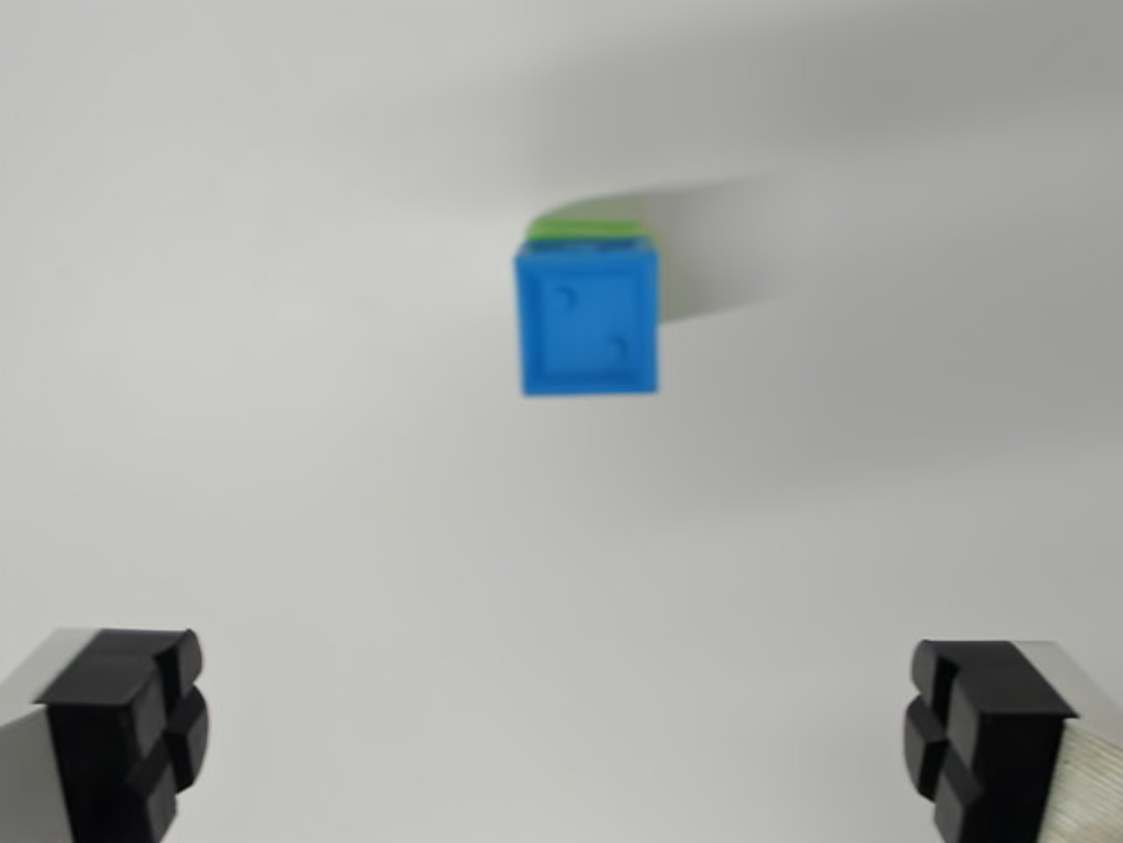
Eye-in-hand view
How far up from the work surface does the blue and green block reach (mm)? About 104 millimeters.
